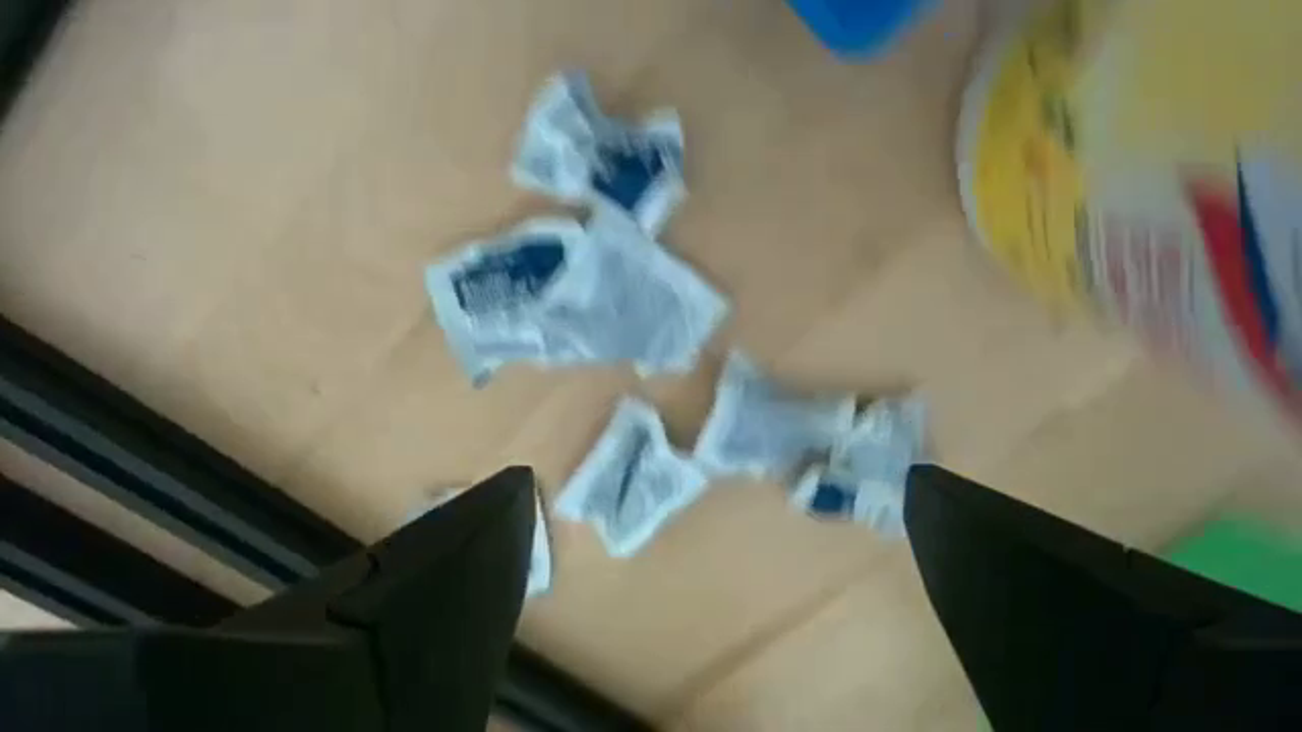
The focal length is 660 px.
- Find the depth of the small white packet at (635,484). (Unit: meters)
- approximately 0.223m
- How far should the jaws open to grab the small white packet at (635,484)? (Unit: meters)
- approximately 0.036m
